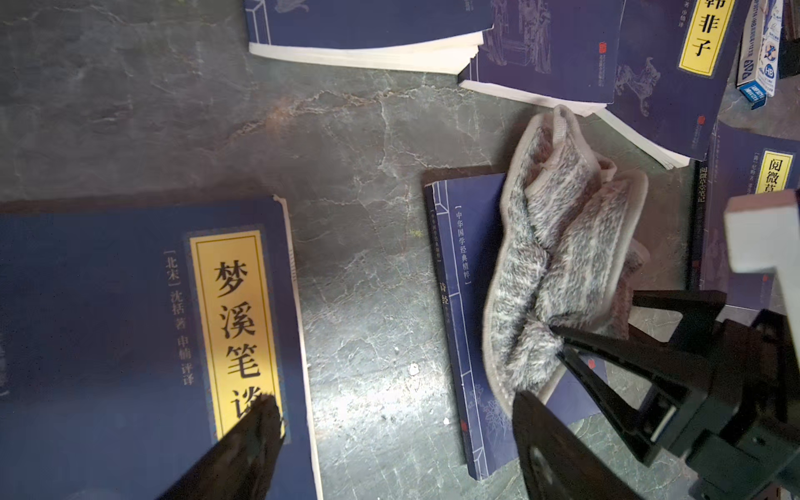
(1) Give the depth of the cloth at column 558, row 258 relative to the camera.
[A] 197 millimeters
[B] 136 millimeters
Solution: [A] 197 millimeters
(2) what sideways move puts the gripper in line with the cloth at column 558, row 258?
[A] right by 114 millimeters
[B] left by 114 millimeters
Solution: [A] right by 114 millimeters
(3) The distance from the gripper fingertips to the book at column 458, row 303 is what?
[A] 99 millimeters
[B] 51 millimeters
Solution: [A] 99 millimeters
